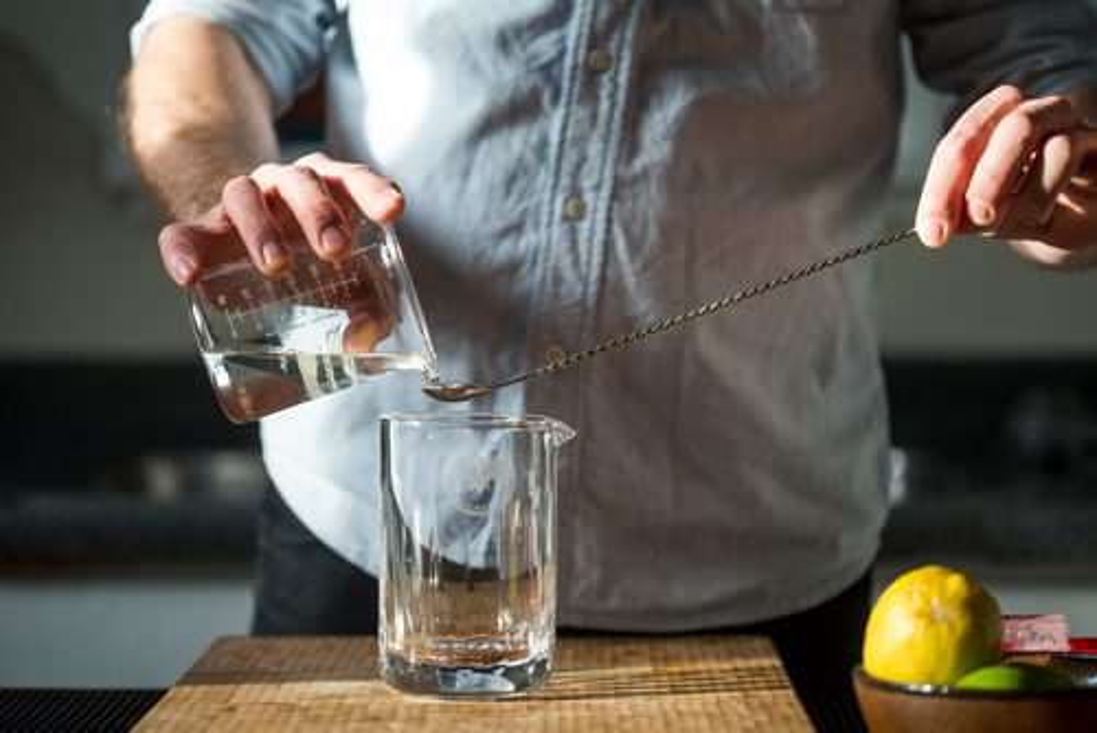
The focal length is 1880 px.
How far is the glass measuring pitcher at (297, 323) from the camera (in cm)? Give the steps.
Endpoints: (203, 362), (417, 294)
Physical size ≈ 12.4 cm
Apparent size = √((417 - 203)² + (362 - 294)²) = 225 px
Distance from the camera = focal length · physical size / apparent size = 1880 · 12.4 / 225 = 103.6 cm
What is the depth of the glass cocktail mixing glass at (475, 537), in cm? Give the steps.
Endpoints: (475, 413), (475, 695)
Physical size ≈ 14.9 cm
Apparent size = 695 - 413 = 282 px
Distance from the camera = focal length · physical size / apparent size = 1880 · 14.9 / 282 = 99.3 cm
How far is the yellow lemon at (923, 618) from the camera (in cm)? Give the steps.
Endpoints: (865, 630), (1002, 630)
Physical size ≈ 6.3 cm
Apparent size = 1002 - 865 = 137 px
Distance from the camera = focal length · physical size / apparent size = 1880 · 6.3 / 137 = 86.5 cm
